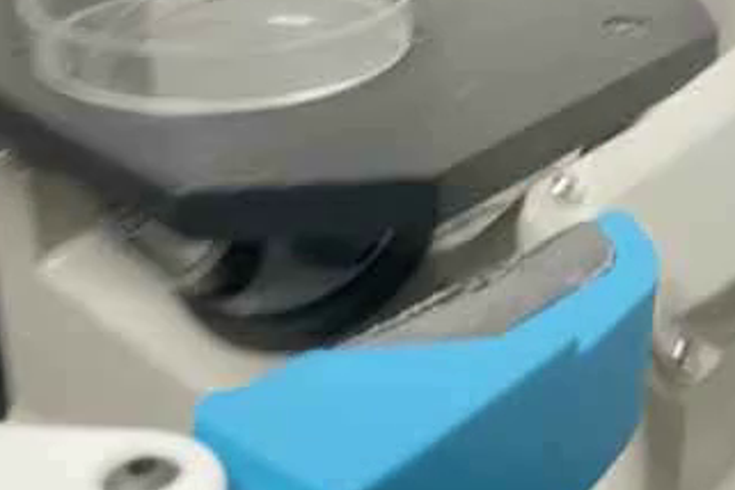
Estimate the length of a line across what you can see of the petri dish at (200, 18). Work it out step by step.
Actual span: about 9.9 cm
Endpoints: (18, 14), (410, 24)
Span in the image = sqrt((410 - 18)^2 + (24 - 14)^2) = 392 px
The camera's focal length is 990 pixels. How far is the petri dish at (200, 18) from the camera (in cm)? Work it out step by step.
Depth = focal length * actual span / span in the image = 990 * 9.9 / 392 = 25.0 cm
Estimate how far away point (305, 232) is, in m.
0.18
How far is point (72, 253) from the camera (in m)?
0.31
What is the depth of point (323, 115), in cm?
20.6
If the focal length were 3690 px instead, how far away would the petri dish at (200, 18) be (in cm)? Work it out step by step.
Depth = focal length * actual span / span in the image = 3690 * 9.9 / 392 = 93.2 cm
